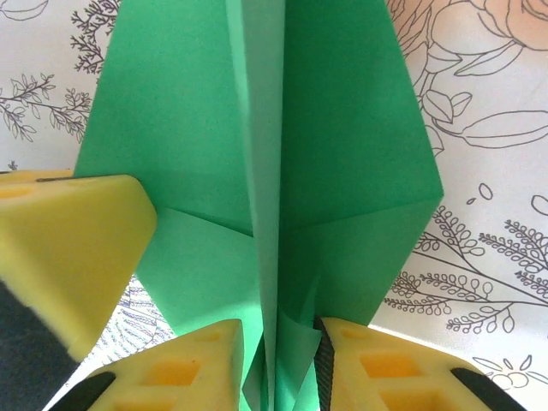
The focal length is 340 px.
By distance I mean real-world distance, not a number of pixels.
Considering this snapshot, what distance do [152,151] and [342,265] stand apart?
5.8 cm

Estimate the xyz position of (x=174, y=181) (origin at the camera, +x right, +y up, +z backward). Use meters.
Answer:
(-0.027, 0.006, -0.089)

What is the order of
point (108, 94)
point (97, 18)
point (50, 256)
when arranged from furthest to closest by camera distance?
1. point (97, 18)
2. point (108, 94)
3. point (50, 256)

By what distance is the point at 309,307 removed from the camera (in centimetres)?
9.4

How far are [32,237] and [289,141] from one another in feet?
0.184

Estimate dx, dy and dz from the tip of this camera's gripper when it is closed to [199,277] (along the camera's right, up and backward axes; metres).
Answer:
(-0.024, 0.014, -0.007)

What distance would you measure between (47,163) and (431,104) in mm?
131

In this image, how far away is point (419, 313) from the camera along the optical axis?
0.095m

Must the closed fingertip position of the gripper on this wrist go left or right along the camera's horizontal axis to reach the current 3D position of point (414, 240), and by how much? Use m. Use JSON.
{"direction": "right", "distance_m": 0.034}

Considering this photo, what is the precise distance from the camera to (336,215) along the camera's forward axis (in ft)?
0.281

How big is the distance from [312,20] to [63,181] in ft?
0.224

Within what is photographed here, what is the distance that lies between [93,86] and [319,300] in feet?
0.327

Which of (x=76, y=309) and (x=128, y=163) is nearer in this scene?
(x=76, y=309)

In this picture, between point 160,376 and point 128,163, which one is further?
point 128,163

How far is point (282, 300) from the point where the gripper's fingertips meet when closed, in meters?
0.009

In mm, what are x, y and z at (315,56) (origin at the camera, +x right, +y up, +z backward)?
(9, 34, -76)

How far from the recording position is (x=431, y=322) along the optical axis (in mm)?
95

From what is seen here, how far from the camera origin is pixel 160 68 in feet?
0.262

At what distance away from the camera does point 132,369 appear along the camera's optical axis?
0.063 meters

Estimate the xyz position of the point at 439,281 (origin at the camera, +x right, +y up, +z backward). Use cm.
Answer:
(4.5, -2.1, -9.2)

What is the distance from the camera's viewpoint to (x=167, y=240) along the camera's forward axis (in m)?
0.097

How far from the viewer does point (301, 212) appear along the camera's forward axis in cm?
8.6

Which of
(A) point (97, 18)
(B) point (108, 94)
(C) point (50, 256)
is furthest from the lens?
(A) point (97, 18)

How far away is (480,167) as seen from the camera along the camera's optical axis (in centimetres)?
8.2

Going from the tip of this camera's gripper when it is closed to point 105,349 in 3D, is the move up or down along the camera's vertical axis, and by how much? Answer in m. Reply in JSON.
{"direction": "down", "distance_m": 0.025}

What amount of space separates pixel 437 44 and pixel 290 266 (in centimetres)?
6.6
